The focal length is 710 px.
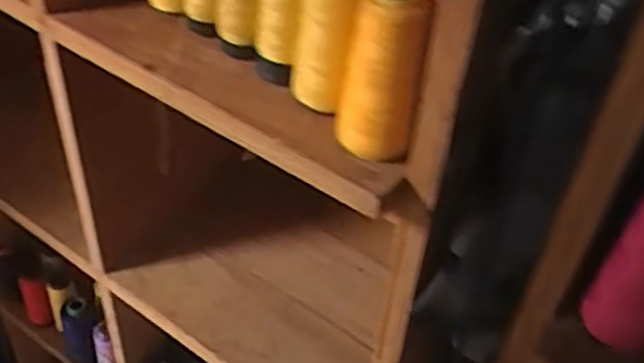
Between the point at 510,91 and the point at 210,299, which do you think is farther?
the point at 210,299

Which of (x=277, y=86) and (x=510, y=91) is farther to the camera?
(x=277, y=86)

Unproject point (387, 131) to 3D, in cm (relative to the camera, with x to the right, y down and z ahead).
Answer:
(4.0, -3.1, 43.7)

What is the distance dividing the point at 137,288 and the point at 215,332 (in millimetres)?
100

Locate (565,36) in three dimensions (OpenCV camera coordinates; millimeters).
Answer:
(117, -70, 338)

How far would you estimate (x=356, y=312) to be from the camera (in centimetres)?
76.4

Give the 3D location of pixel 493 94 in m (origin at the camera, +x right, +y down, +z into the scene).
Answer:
(0.094, -0.048, 0.384)

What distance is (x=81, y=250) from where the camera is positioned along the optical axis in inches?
31.55

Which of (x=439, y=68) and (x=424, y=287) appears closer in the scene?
(x=439, y=68)

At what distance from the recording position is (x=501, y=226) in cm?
44.7

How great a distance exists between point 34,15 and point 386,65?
0.319m

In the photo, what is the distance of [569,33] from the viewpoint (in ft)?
1.107

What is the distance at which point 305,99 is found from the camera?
1.591 feet

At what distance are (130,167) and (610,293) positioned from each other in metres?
0.393

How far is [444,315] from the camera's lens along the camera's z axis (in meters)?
0.530

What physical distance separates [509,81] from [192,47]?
267 mm

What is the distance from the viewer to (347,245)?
83.2 cm

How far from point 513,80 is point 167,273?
511 millimetres

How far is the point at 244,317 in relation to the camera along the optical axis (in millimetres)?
753

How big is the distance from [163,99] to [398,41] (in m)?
0.201

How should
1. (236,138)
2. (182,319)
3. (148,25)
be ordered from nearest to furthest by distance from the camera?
(236,138)
(148,25)
(182,319)

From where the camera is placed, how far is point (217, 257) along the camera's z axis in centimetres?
81.0

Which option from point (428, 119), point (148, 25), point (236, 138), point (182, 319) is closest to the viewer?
point (428, 119)
